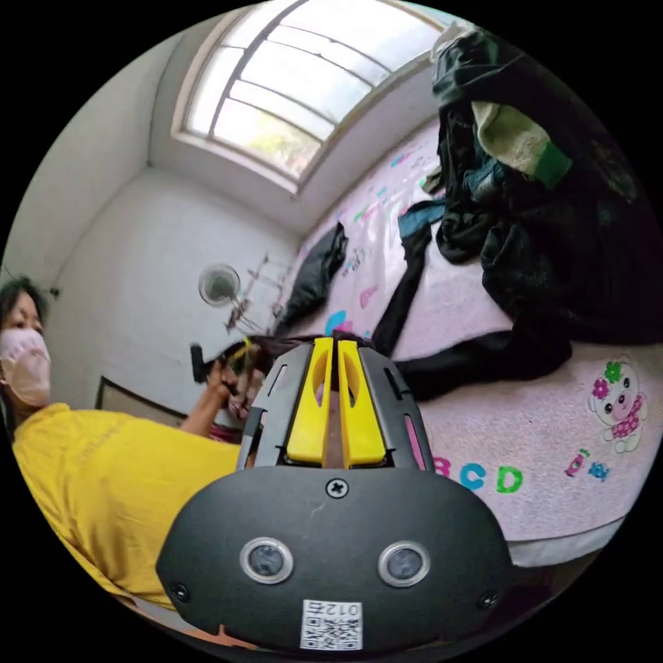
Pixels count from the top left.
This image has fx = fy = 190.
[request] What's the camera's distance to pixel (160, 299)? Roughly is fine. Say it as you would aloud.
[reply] one hundred forty-three centimetres
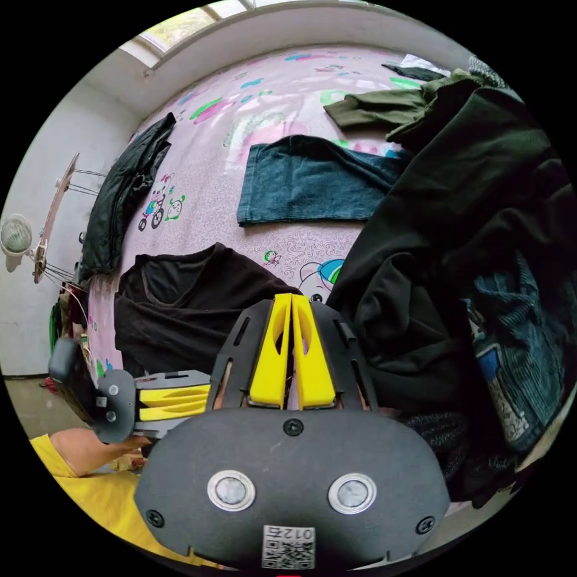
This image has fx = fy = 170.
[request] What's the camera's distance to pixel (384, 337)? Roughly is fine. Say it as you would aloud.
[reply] fifteen centimetres
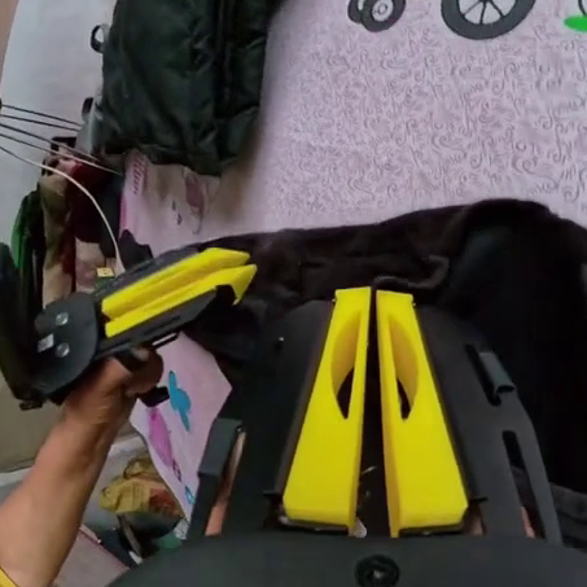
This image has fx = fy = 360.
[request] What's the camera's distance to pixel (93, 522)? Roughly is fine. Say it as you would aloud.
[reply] one hundred ninety-eight centimetres
